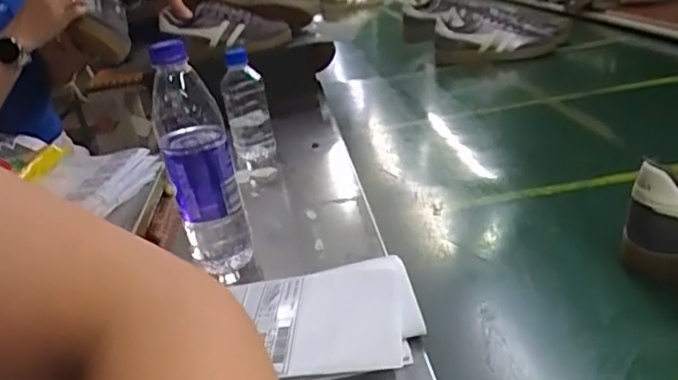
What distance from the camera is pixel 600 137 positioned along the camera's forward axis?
103.3cm

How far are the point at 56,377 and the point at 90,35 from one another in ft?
2.759

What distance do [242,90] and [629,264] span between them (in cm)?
56.9

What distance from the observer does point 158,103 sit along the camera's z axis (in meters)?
0.559

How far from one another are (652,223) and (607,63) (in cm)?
100.8

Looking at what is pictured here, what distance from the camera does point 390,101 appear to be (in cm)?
126.2

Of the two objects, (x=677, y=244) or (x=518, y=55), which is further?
(x=518, y=55)

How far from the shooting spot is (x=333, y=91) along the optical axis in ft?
4.282

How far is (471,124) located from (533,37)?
0.362 metres

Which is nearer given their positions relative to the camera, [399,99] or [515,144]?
[515,144]

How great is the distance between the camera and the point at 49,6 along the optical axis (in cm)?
91.2

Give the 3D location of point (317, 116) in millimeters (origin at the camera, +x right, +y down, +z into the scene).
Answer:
(-39, -134, 1086)

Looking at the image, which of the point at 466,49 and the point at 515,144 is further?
the point at 466,49

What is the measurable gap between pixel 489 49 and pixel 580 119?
380mm

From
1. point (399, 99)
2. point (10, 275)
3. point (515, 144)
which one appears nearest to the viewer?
point (10, 275)

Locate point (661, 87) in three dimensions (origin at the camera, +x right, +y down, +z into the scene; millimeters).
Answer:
(547, -175, 1008)

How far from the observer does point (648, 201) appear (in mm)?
523

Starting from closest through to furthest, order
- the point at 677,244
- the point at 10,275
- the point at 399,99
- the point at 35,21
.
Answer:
the point at 10,275
the point at 677,244
the point at 35,21
the point at 399,99

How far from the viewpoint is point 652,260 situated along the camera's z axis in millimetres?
534

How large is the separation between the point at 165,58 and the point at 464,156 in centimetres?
74.2

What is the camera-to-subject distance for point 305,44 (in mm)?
1193

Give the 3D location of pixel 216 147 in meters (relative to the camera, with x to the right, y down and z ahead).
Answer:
(-0.119, -0.042, 0.579)

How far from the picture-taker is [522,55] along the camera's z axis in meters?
1.317
